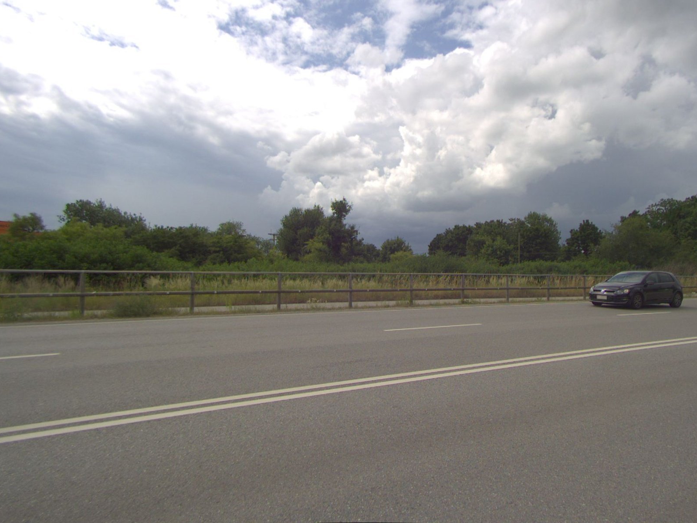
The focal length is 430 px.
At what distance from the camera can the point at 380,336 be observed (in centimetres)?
846

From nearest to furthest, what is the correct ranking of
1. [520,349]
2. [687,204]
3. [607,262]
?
[520,349] → [607,262] → [687,204]

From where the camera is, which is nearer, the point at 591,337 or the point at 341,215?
the point at 591,337

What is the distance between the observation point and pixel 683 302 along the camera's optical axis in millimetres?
17168

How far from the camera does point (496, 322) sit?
1083cm

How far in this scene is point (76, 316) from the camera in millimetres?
10729

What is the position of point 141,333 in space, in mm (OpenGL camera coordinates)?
(-3968, -1326, -8442)

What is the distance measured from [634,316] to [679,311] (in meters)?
3.13

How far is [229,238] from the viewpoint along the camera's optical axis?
38674mm

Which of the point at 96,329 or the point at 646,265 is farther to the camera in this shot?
the point at 646,265

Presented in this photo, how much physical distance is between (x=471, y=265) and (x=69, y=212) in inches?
1501

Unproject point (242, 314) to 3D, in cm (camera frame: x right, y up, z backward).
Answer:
(-275, -133, -1134)

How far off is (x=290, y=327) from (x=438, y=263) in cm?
1968

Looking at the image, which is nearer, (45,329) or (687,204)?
(45,329)

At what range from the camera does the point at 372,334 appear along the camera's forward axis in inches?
340

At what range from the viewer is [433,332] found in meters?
8.93

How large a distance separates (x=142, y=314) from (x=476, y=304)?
1053 centimetres

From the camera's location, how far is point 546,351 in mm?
7168

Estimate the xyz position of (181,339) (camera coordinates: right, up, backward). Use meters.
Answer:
(-3.03, -1.37, -7.94)

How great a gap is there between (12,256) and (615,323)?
68.7ft

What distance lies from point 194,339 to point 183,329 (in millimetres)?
1327

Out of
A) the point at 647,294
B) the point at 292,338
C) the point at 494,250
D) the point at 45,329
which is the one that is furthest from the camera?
the point at 494,250

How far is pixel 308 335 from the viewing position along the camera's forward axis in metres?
8.47
